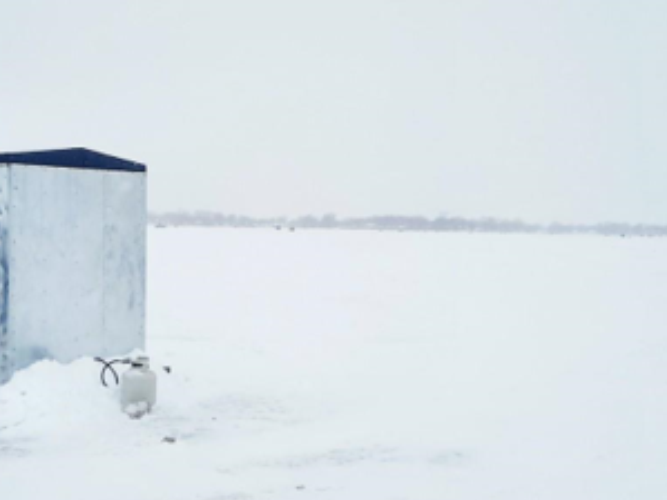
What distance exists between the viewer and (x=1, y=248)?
11.8m

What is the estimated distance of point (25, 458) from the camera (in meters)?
9.62

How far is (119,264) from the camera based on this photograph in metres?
13.4

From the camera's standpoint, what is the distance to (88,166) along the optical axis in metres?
12.9

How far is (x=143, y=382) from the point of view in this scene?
11503 millimetres

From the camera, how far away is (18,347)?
11867 mm

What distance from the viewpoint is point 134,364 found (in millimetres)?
11509

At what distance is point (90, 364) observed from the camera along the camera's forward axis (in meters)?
12.3

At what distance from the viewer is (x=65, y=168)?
12589 millimetres
